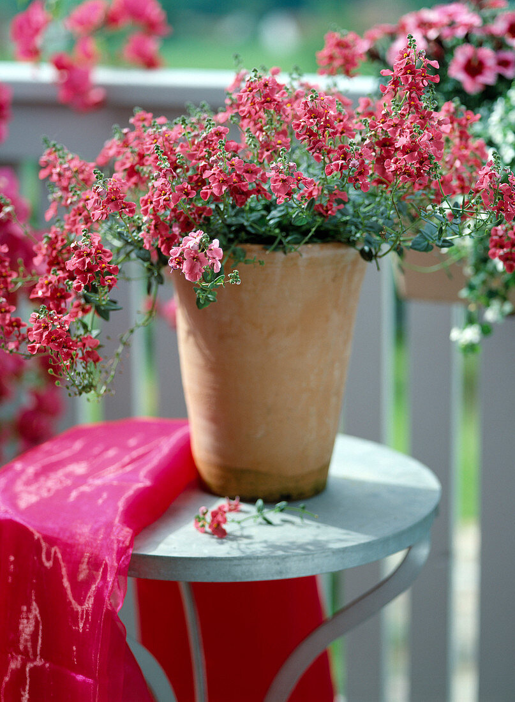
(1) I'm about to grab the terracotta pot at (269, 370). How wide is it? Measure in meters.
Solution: Approximately 0.167m.
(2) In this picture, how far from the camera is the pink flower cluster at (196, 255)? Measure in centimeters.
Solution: Approximately 106.6cm.
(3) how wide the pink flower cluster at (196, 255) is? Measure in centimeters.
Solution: Approximately 4.6cm.
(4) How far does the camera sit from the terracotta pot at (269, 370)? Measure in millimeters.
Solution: Approximately 1211mm.
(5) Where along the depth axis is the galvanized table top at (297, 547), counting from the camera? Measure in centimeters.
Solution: Approximately 116.5cm.
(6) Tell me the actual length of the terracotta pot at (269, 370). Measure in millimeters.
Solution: Approximately 257mm.
